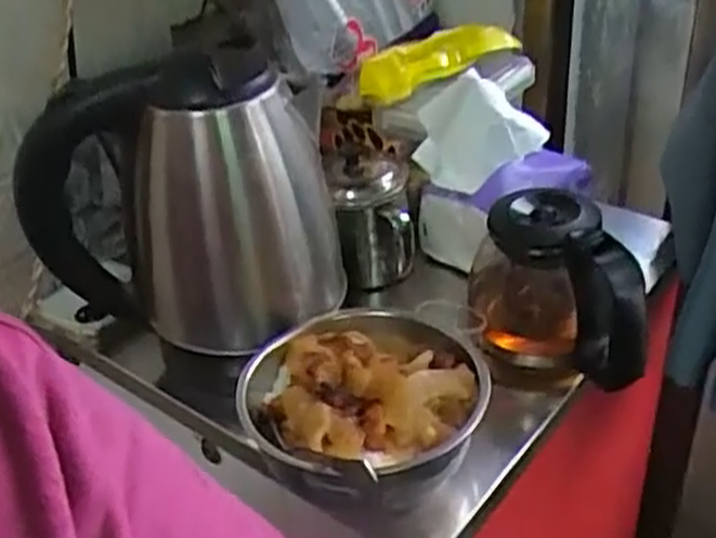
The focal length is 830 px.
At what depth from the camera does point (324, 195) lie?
2.186 feet

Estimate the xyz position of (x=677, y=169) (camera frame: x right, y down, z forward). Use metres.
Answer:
(0.257, -0.080, 0.673)

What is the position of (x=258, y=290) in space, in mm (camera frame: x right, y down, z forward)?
(-74, 16, 617)

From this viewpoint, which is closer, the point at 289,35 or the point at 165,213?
the point at 165,213

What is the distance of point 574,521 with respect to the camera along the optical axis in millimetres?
880

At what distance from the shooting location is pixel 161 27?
0.750m

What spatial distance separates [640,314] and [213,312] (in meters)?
0.304

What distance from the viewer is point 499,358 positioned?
61.6cm

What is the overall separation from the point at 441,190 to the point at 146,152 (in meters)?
0.275

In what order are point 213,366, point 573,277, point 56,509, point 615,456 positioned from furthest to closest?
point 615,456 → point 213,366 → point 573,277 → point 56,509

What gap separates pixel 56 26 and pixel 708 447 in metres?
1.119

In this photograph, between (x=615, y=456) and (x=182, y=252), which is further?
(x=615, y=456)

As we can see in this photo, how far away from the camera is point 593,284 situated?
562 mm

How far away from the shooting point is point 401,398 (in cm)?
52.0

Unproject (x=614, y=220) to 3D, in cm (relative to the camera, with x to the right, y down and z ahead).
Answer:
(25.6, -4.8, 83.6)

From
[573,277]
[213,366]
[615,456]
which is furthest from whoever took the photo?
[615,456]

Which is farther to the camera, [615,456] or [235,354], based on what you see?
[615,456]

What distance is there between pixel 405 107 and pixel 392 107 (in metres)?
0.019

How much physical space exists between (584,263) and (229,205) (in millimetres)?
250

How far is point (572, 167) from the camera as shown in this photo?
2.432ft

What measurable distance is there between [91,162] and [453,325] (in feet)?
1.215

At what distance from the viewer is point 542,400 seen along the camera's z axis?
0.623 m

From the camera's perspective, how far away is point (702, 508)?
4.571 ft
